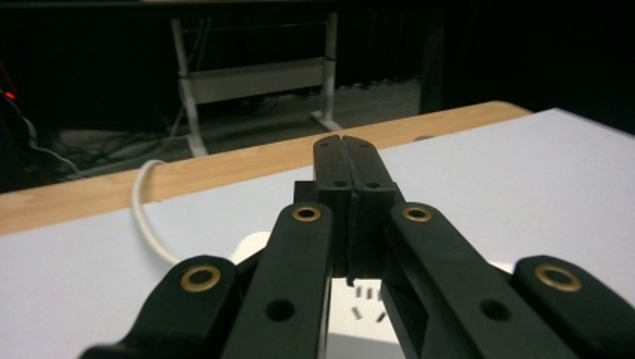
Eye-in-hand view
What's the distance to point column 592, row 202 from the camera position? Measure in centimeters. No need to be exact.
33 centimetres

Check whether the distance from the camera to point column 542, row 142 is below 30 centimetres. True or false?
false

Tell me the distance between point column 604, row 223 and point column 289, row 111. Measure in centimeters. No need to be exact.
189 centimetres

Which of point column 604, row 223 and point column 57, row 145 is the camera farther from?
point column 57, row 145

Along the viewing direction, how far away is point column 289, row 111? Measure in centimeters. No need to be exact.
208 centimetres

